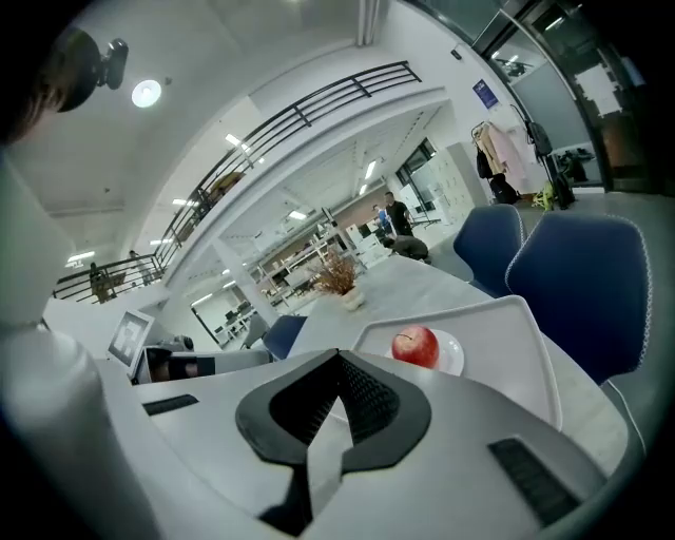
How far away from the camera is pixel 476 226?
1.842 feet

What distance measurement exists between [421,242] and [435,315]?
7.902ft

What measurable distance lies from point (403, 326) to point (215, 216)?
332.1 cm

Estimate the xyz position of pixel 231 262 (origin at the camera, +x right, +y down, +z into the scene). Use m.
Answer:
(-2.024, -0.214, 2.689)

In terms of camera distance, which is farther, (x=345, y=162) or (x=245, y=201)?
(x=345, y=162)

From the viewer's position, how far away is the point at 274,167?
2.228m

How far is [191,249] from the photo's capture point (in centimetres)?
262.9

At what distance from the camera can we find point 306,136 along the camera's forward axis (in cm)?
202.4

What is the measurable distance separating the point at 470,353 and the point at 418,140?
18.289 feet

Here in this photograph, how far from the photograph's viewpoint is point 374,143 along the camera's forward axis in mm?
3124

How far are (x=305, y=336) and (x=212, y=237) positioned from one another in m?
3.100

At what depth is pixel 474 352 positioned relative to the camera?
0.662 feet

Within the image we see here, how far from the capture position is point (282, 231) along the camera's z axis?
278.3 cm

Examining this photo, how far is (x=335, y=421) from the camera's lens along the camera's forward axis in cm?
24.7

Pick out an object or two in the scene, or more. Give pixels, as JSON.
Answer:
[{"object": "apple", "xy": [415, 345]}]

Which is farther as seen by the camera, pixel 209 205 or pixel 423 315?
pixel 209 205

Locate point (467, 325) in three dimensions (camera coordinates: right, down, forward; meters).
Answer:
(0.252, 0.102, 0.253)

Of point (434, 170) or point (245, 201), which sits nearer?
point (245, 201)
